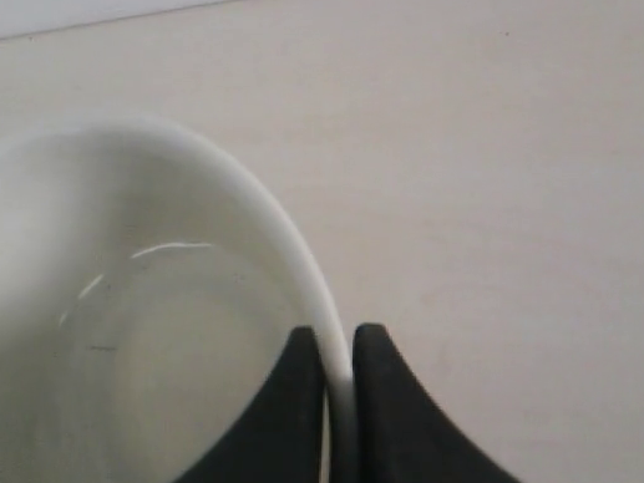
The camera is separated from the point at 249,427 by 0.083 m.
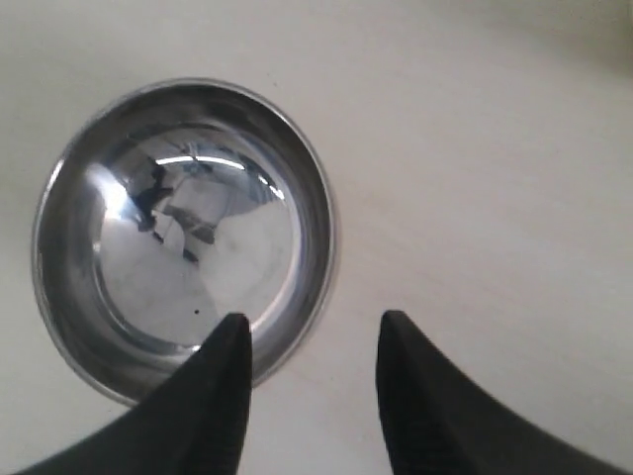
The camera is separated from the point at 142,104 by 0.221 m.
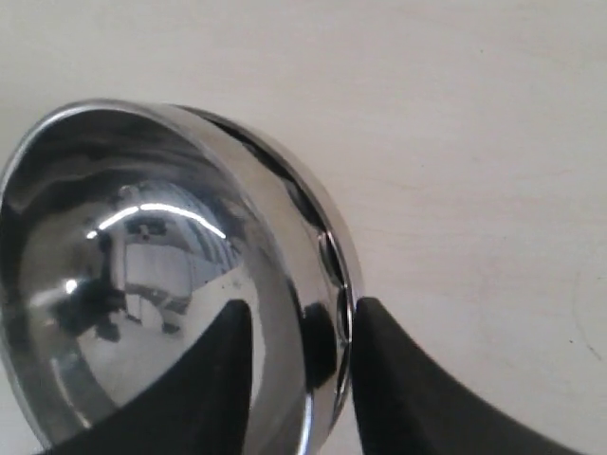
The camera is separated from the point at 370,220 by 0.202 m.
